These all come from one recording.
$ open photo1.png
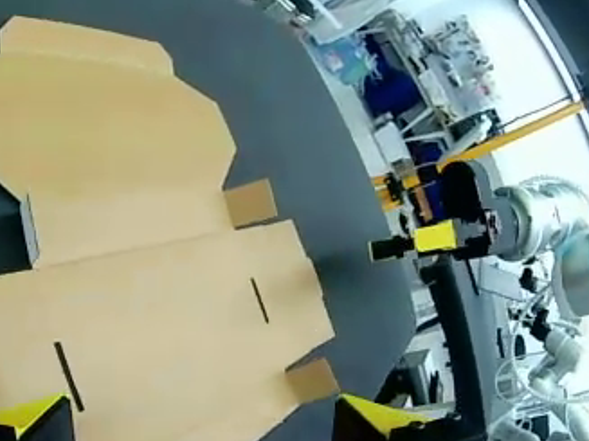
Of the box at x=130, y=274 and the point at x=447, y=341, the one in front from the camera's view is the box at x=130, y=274.
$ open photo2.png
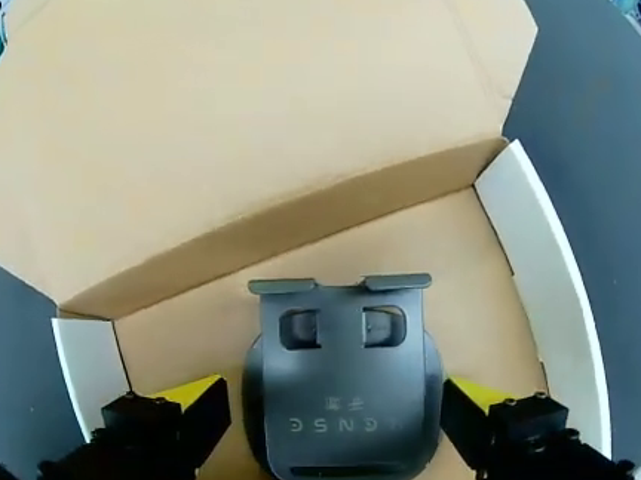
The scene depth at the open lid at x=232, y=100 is 83 mm.
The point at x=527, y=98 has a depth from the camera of 143 mm.
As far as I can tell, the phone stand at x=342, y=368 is 97 mm from the camera.
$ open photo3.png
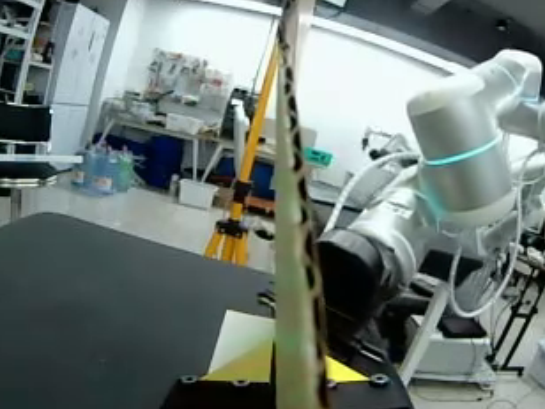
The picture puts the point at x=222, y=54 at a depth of 4649 mm.
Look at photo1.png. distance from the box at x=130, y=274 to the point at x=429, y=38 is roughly 5124 mm
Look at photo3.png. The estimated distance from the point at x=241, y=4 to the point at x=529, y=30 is 3966 mm.
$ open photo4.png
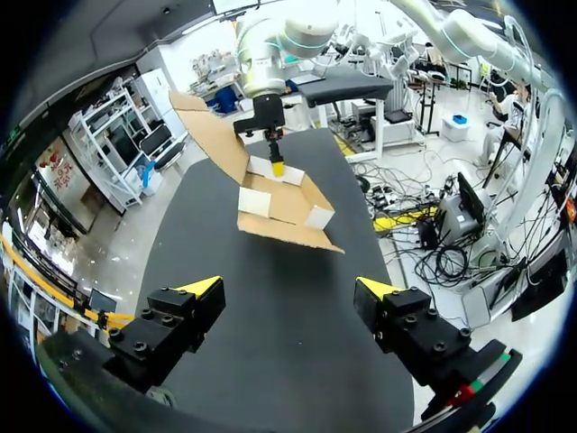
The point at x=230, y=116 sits 3654 mm from the camera.
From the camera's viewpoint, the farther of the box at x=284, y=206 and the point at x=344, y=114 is the point at x=344, y=114.
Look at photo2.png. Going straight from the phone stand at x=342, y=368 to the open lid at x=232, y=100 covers 91 mm.
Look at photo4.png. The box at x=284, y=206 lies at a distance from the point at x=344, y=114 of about 2317 mm.
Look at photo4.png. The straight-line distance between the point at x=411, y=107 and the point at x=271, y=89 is 2087 mm.
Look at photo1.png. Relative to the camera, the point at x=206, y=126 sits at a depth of 368 mm.
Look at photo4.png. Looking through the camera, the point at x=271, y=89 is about 342 mm away.
